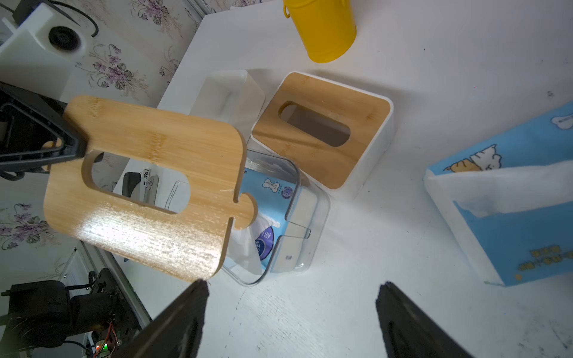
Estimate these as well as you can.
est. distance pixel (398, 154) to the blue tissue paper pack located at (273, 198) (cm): 16.7
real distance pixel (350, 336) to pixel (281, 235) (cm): 12.9
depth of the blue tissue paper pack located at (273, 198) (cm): 24.2
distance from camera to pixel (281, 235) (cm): 22.9
